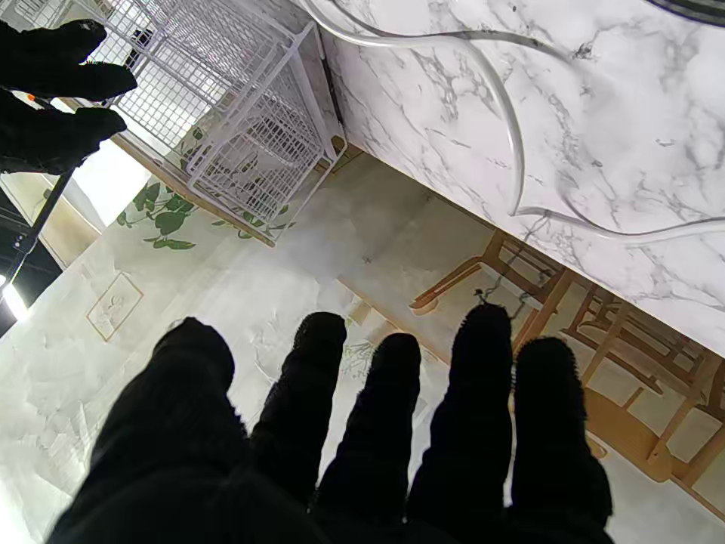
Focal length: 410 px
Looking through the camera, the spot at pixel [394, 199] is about 82 cm away.
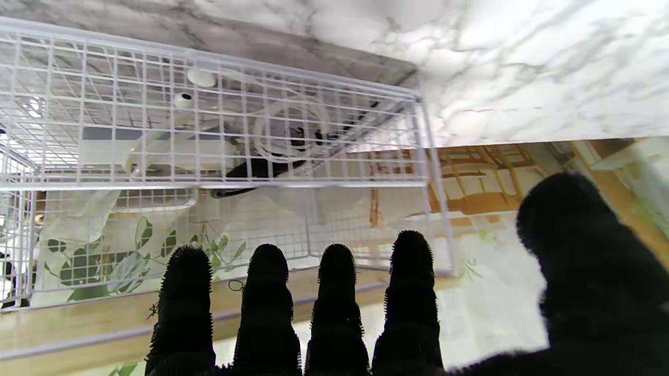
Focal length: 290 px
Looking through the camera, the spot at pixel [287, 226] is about 66 cm away.
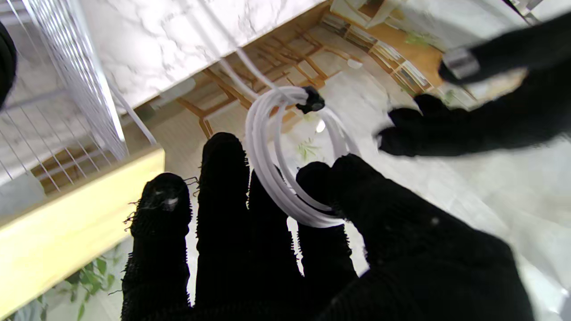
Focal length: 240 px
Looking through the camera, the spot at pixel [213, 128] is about 70 cm away.
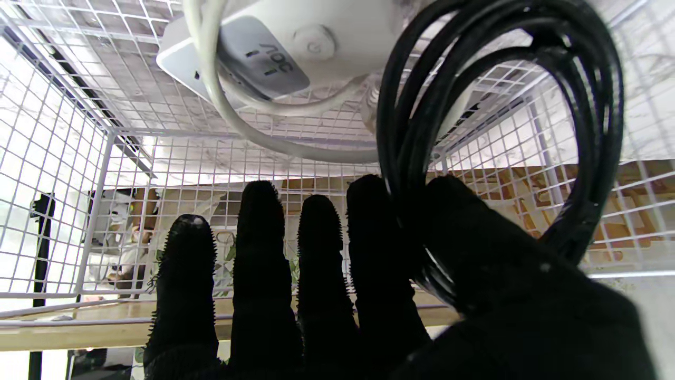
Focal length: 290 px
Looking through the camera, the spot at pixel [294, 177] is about 46 cm away.
